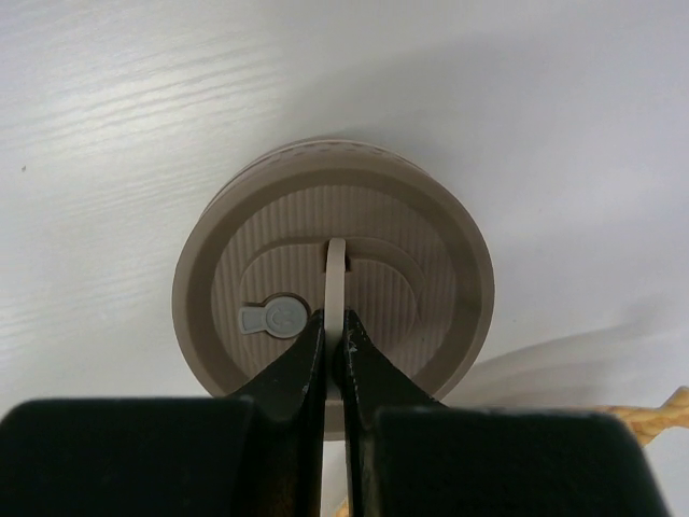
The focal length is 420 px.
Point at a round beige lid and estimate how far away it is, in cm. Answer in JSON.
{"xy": [252, 261], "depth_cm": 14.3}
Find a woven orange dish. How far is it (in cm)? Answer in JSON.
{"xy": [647, 422], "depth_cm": 20.5}
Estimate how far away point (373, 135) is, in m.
0.188
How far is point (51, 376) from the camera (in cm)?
21.5
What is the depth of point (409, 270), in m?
0.146
